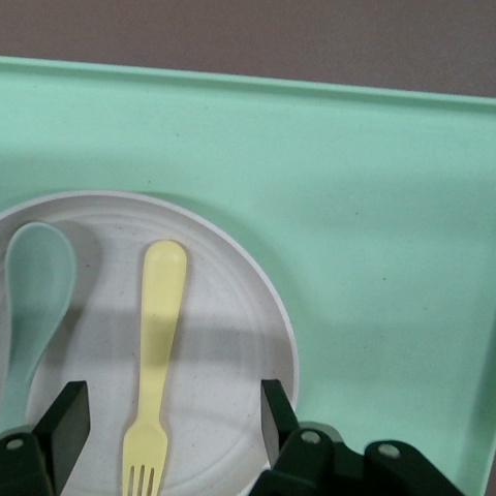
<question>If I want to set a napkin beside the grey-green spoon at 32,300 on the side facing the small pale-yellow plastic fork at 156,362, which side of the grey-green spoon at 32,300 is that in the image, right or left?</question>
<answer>right</answer>
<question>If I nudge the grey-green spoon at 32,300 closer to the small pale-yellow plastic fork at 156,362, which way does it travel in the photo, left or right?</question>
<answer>right</answer>
